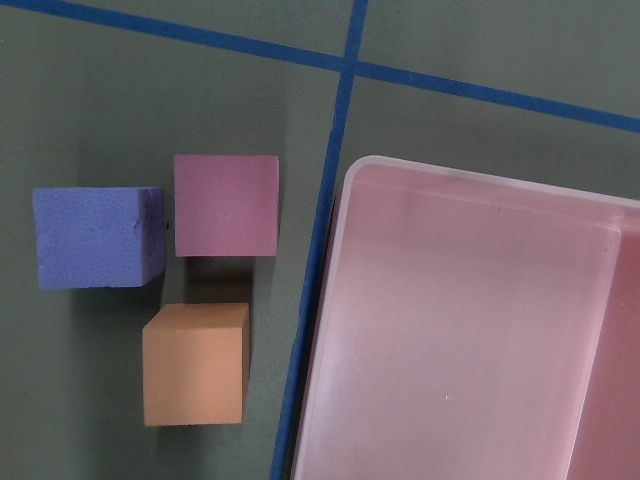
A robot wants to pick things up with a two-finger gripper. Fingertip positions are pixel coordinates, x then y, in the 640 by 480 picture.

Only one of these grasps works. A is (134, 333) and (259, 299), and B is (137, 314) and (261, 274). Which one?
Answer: A

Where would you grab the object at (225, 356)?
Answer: [[139, 360], [262, 357]]

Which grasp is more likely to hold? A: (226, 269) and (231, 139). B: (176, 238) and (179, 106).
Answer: A

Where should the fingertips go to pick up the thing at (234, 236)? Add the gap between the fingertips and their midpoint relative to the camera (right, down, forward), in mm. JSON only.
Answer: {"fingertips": [[168, 205], [294, 205]], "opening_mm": 81, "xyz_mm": [-57, -22, 302]}

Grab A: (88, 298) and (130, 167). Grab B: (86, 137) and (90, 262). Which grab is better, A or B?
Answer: A

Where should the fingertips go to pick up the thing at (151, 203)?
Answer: [[99, 166], [114, 299]]

